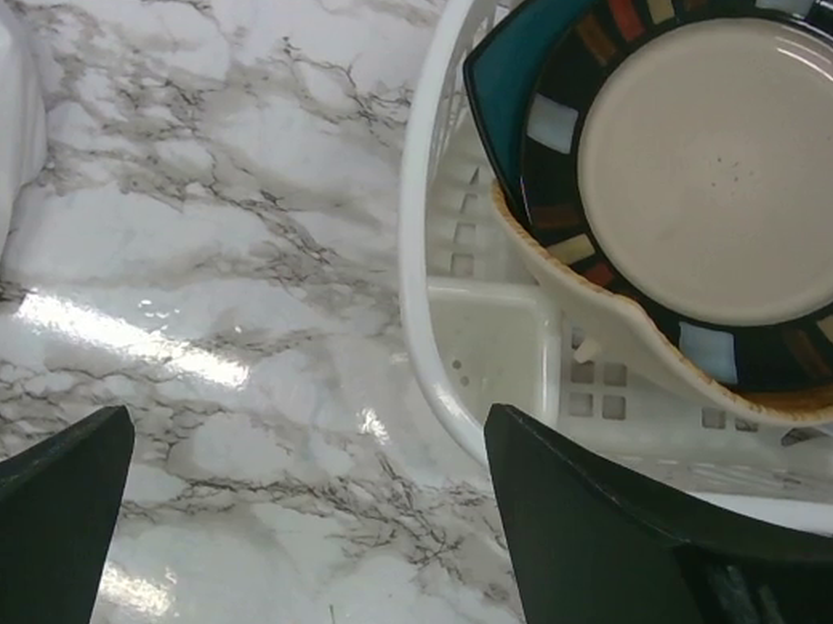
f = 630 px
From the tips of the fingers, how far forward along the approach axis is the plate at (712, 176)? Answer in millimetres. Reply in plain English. The approach depth from the fingertips to the plate at (712, 176) is about 187 millimetres.
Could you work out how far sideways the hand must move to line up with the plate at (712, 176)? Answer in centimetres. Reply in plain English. I need to move sideways to line up with the plate at (712, 176), and the move is 20.3 centimetres right.
